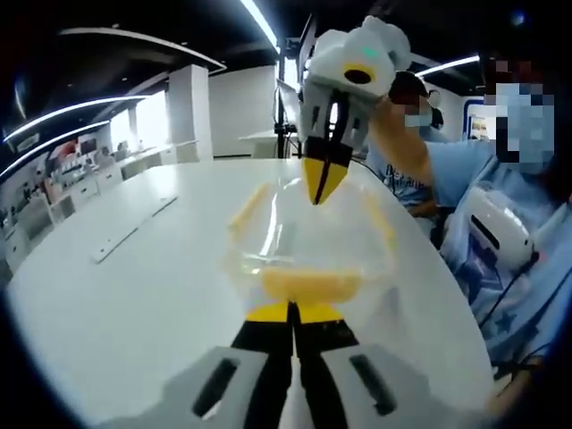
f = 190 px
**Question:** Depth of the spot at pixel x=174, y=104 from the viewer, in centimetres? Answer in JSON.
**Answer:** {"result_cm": 331.8}

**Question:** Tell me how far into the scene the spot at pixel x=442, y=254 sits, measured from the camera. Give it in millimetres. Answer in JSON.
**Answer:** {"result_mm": 304}

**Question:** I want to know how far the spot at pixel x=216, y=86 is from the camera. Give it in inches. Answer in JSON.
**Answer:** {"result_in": 160.0}

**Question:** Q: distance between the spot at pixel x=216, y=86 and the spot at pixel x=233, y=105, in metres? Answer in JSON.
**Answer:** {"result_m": 0.849}

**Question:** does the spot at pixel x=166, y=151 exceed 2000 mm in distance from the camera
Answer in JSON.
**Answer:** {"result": true}

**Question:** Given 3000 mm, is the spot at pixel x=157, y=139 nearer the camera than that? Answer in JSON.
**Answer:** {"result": false}

